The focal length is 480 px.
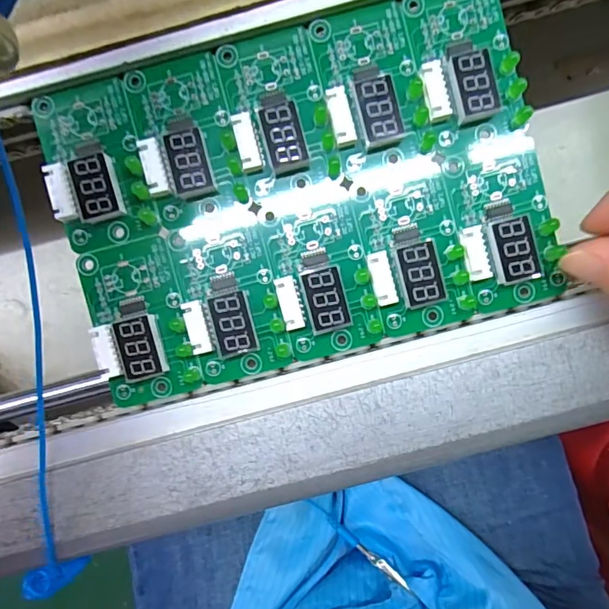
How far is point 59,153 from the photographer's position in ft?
0.631

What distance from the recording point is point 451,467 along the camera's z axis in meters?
0.337

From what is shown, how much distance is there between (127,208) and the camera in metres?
0.189

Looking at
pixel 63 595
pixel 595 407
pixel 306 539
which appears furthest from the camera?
pixel 63 595

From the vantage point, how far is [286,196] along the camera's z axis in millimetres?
190

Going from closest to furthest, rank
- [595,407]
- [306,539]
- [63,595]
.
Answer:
[595,407] → [306,539] → [63,595]

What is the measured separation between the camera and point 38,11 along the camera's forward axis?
18.0 cm

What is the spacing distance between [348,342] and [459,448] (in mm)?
57

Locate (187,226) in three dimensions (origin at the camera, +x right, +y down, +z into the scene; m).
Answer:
(-0.045, -0.030, 0.191)

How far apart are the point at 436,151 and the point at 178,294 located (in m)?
0.114

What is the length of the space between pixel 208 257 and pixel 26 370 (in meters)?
0.184

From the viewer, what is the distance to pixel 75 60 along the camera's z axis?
18.6cm

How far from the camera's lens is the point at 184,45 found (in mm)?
190

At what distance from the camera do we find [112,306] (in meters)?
0.190

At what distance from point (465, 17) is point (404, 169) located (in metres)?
0.061

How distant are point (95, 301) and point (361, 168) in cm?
11.6

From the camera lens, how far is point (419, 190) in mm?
189

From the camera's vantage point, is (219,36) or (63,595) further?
(63,595)

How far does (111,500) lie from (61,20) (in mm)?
173

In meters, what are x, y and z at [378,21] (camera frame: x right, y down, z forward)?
(0.028, -0.107, 0.191)

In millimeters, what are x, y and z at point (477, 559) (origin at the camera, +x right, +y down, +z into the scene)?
(114, 168, 303)

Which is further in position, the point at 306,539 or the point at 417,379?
the point at 306,539

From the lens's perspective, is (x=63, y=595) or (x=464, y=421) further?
(x=63, y=595)
